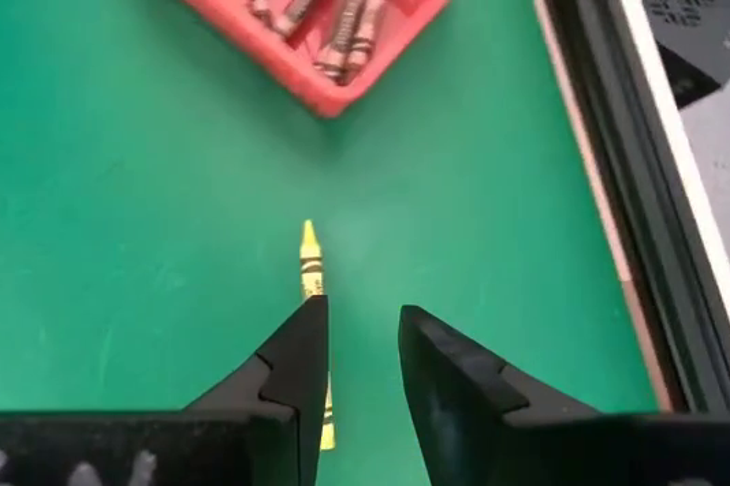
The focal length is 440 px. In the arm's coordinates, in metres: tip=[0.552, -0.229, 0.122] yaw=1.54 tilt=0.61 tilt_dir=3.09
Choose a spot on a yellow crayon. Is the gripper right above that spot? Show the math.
Yellow crayon: at (311, 266)
Spot straight below the gripper: (348, 340)
Error right in the image ≈ -0.016 m
Error up in the image ≈ 0.031 m
Image right, in the arm's axes = (cos(yaw), sin(yaw)) = (cos(1.54), sin(1.54)) = (0.031, 1.000)
Image up, in the arm's axes = (-sin(yaw), cos(yaw)) = (-1.000, 0.031)
Move = error right * image right + error up * image up = -0.016 * (0.031, 1.000) + 0.031 * (-1.000, 0.031) = (-0.031, -0.015) m
New position = tip + move = (0.552, -0.229) + (-0.031, -0.015) = (0.521, -0.244) m
Length of the move = sqrt((-0.031)^2 + (-0.015)^2) = 0.034 m
Lined up (within 0.02 m)? 0.034 >= 0.02, so no
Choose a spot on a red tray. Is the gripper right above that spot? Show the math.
Red tray: at (317, 38)
Spot straight below the gripper: (348, 340)
Error right in the image ≈ -0.013 m
Error up in the image ≈ 0.129 m
Image right, in the arm's axes = (cos(yaw), sin(yaw)) = (cos(1.54), sin(1.54)) = (0.031, 1.000)
Image up, in the arm's axes = (-sin(yaw), cos(yaw)) = (-1.000, 0.031)
Move = error right * image right + error up * image up = -0.013 * (0.031, 1.000) + 0.129 * (-1.000, 0.031) = (-0.129, -0.009) m
New position = tip + move = (0.552, -0.229) + (-0.129, -0.009) = (0.423, -0.238) m
Length of the move = sqrt((-0.129)^2 + (-0.009)^2) = 0.129 m
Lined up (within 0.02 m)? 0.129 >= 0.02, so no
